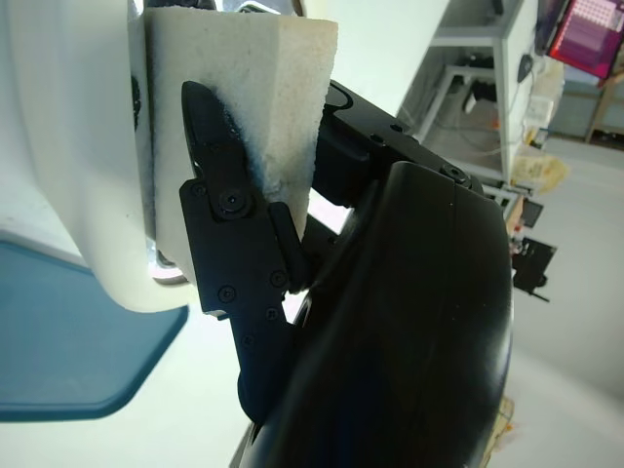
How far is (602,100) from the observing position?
3.50 m

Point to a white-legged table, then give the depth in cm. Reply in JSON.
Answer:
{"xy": [505, 97], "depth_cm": 108.6}

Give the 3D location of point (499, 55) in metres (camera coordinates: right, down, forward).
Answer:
(0.631, -0.554, 0.921)

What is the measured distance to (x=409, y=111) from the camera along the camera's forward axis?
2.14 metres

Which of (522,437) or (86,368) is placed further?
(522,437)

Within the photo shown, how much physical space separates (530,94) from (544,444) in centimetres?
297.2

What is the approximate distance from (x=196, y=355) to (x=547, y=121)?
5.797 feet

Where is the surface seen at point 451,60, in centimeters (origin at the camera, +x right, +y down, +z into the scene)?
(117.2, -131.2, 227.2)

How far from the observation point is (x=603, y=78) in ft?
3.49

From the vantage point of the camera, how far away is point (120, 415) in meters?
0.37

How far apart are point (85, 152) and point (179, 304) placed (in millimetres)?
94

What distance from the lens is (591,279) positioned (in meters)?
3.40

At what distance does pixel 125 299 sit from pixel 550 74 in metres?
1.76

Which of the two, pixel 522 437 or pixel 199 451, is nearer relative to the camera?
pixel 199 451

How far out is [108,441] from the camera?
0.38m

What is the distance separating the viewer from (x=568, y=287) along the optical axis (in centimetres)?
345.0

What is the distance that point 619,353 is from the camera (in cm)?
303.5

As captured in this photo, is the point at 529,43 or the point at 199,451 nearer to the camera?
the point at 199,451

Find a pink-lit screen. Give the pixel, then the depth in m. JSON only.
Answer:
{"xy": [593, 45], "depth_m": 1.070}
